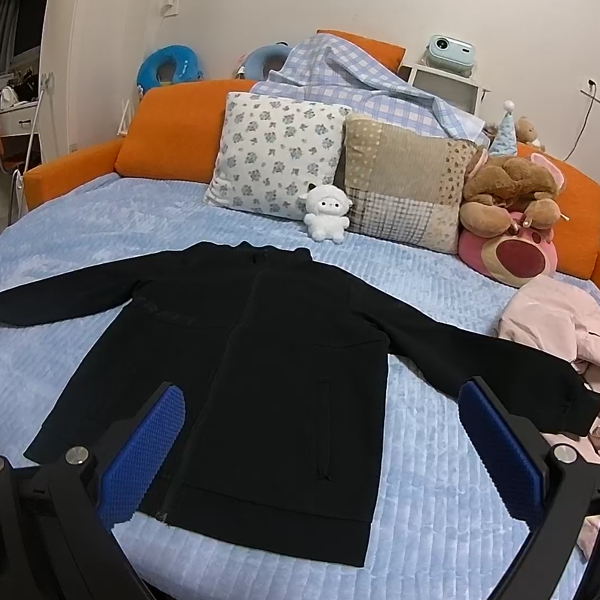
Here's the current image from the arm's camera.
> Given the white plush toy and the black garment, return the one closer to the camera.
That's the black garment.
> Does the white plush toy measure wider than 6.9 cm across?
Yes.
